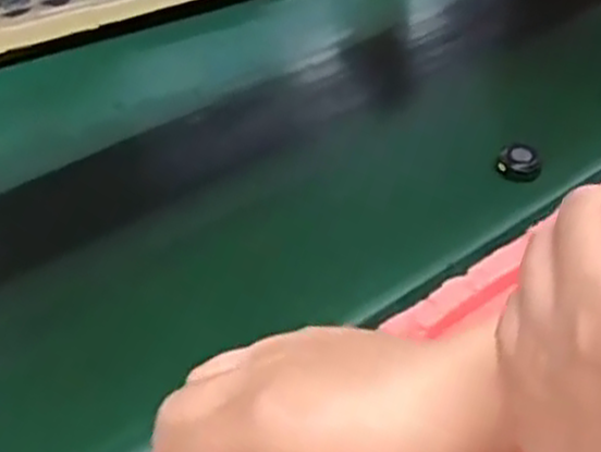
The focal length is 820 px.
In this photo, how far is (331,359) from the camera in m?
0.306

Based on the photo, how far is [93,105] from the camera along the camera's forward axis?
663 mm

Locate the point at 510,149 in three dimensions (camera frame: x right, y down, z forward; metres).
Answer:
(0.149, -0.054, 0.571)

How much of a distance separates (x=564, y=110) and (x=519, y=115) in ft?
0.128

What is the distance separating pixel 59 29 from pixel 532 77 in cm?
41.1

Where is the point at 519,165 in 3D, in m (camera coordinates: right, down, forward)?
(0.153, -0.043, 0.564)

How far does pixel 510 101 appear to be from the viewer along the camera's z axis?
63.3 cm

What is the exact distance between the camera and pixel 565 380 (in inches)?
8.45

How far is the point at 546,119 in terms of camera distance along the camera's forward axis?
62.0cm

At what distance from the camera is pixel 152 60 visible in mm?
704

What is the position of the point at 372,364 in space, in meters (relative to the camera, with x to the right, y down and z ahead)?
(0.026, 0.049, 0.301)

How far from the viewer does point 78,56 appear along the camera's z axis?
69.3 cm

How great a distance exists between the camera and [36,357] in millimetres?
474

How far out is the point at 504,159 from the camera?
0.570 meters
